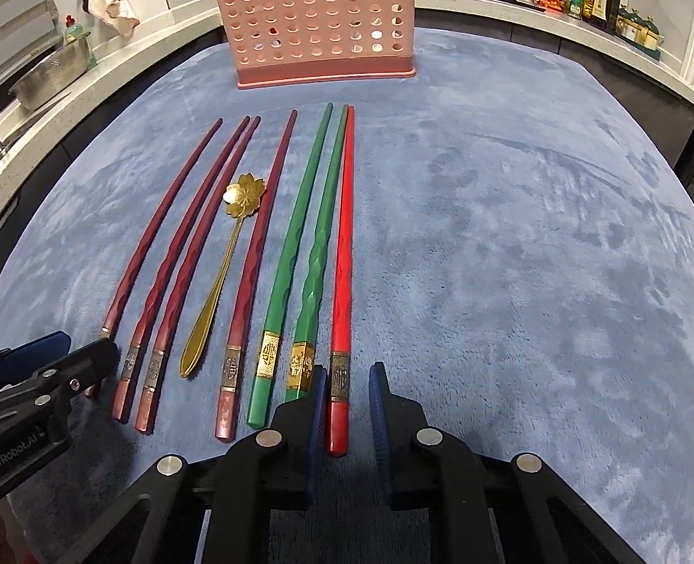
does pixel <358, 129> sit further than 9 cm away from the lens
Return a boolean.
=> True
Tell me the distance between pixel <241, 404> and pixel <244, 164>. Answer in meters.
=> 0.160 m or so.
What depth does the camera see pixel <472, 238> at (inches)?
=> The camera is 6.1 in from pixel <472, 238>.
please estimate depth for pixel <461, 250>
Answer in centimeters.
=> Approximately 15.2 cm.
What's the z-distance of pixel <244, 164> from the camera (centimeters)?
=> Roughly 20.7 cm from the viewpoint.
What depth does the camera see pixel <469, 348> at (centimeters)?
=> That's 12.5 cm.
